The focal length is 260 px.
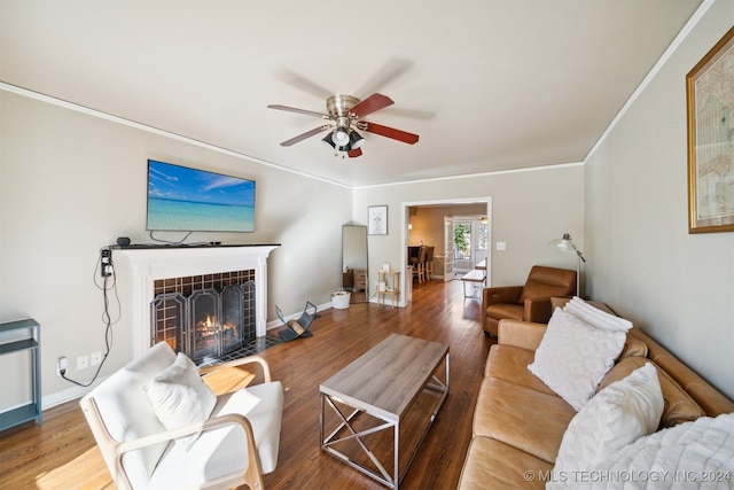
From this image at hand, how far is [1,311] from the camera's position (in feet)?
6.18

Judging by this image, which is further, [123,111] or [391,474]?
[123,111]

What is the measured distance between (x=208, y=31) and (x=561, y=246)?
3.79 meters

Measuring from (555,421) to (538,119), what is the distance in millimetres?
2374

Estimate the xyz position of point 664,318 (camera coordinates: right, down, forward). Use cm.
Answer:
(173, 43, 150)

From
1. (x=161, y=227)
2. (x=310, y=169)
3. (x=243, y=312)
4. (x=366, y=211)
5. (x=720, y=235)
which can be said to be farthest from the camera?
(x=366, y=211)

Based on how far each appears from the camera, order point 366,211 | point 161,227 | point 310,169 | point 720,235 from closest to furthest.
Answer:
point 720,235
point 161,227
point 310,169
point 366,211

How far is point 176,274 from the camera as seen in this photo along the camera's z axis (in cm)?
270

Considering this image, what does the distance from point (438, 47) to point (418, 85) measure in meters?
0.37

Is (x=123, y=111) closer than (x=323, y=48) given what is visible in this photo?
No

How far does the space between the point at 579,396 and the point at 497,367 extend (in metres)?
0.51

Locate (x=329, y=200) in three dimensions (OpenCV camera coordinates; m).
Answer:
(-0.72, -0.86, 4.97)

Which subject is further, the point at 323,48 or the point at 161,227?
the point at 161,227

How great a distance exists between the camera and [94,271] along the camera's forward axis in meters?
2.28

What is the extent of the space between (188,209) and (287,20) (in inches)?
92.1

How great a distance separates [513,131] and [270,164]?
3.14m

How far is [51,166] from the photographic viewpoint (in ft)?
6.78

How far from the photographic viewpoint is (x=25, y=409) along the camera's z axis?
1931 millimetres

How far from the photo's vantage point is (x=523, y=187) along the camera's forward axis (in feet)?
13.3

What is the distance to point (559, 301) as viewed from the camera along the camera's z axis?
8.21ft

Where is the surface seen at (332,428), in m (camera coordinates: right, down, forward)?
(-0.26, 1.35, 1.91)

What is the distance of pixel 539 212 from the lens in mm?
3945

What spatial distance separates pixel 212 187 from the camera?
10.1 feet
